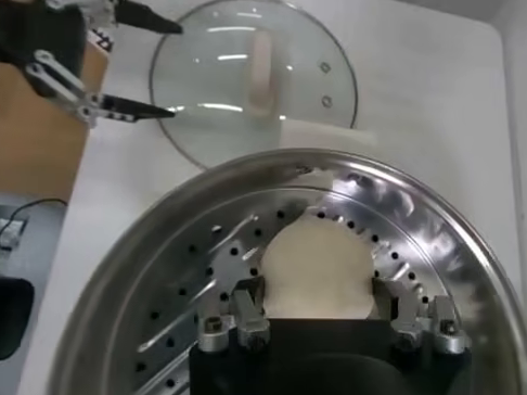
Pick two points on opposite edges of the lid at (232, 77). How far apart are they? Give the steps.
Physical span ≈ 27.6 cm
Opposite edges: (151, 101), (340, 47)
Span in pixels = √((340 − 151)² + (101 − 47)²) = 197 px
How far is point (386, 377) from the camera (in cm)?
12.7
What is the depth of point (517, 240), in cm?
50.0
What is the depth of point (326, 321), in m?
0.162
